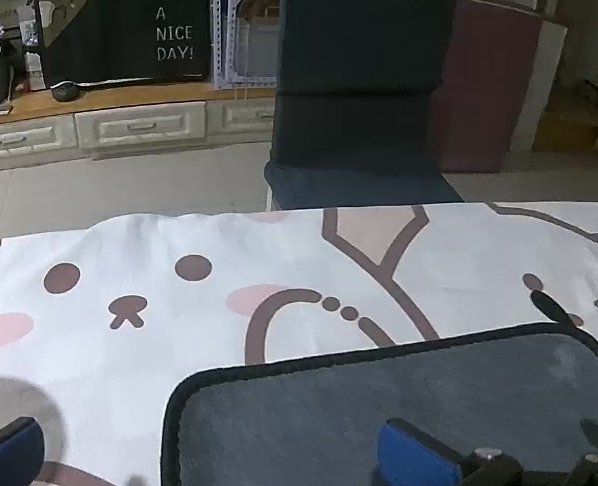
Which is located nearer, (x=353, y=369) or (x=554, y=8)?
(x=353, y=369)

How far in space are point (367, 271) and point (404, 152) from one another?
0.869 m

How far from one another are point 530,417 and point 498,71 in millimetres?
1869

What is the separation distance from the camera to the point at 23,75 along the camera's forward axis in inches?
66.79

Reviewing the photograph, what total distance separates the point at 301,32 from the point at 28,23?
52.09 inches

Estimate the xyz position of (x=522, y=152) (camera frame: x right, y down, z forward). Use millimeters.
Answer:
(1136, -472, 2373)

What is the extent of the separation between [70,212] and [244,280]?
144.0cm

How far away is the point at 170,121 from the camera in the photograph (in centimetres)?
181.7

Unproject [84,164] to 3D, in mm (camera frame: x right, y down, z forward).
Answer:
(-803, -315, 1796)

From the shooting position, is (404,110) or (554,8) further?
(554,8)

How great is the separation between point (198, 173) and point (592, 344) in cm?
163.2

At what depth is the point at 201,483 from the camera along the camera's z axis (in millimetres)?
211

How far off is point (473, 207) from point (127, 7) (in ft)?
5.211

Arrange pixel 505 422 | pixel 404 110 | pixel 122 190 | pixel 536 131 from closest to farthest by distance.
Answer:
pixel 505 422, pixel 404 110, pixel 122 190, pixel 536 131

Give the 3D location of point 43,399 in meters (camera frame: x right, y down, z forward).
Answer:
(-0.137, 0.083, 0.239)

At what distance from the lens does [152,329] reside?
0.948ft

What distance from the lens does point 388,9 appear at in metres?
0.913

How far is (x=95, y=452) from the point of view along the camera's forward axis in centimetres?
22.2

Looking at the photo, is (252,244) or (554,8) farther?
(554,8)

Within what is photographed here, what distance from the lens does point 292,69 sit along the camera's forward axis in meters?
0.932

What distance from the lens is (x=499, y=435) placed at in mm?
255

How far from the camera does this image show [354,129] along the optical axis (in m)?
1.077

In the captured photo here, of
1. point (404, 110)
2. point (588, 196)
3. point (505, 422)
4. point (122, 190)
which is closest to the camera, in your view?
point (505, 422)
